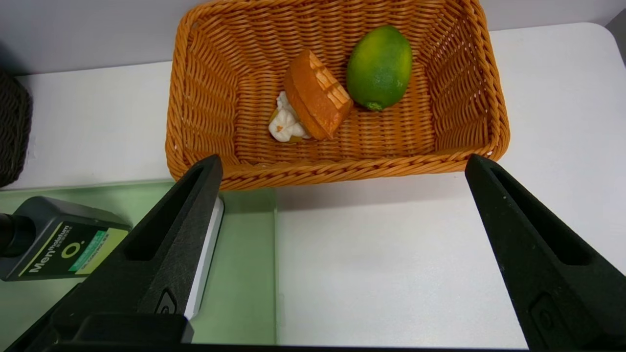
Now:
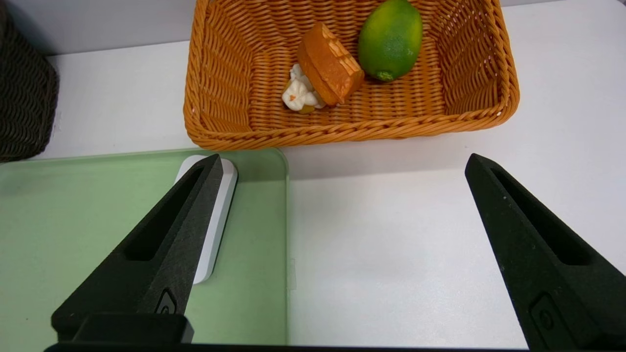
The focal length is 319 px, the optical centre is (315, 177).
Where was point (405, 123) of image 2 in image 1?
[396, 164]
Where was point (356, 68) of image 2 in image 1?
[344, 99]
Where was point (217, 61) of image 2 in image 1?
[200, 90]
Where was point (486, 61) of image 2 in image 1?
[476, 96]
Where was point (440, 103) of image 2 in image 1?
[430, 132]
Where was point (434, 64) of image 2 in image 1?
[424, 91]
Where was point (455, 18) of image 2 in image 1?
[444, 46]
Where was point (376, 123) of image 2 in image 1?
[366, 164]
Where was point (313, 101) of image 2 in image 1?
[300, 133]
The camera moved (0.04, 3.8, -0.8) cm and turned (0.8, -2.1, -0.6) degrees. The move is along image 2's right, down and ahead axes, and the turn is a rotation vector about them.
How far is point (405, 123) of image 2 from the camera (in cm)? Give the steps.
In image 1: (396, 164)
Lens distortion: small
Corrected for the turn = (396, 164) rotated by (-0.8, 2.1, 0.6) degrees = (409, 169)
Shift in y = 169 - 123 = 46 px
Pixels from centre = 169 - 177 = -8 px
Depth = (focal length × move down - pixels from centre × move ahead) / shift = (319 × 3.8 - (-8) × (-0.8)) / 46 = (1212.2 - 6.4) / 46 = 1205.8 / 46 = 26.2 cm
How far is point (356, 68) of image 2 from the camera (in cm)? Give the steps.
In image 1: (344, 99)
Lens distortion: small
Corrected for the turn = (344, 99) rotated by (-0.8, 2.1, 0.6) degrees = (357, 104)
Shift in y = 104 - 68 = 36 px
Pixels from centre = 104 - 177 = -73 px
Depth = (focal length × move down - pixels from centre × move ahead) / shift = (319 × 3.8 - (-73) × (-0.8)) / 36 = (1212.2 - 58.4) / 36 = 1153.8 / 36 = 32.0 cm
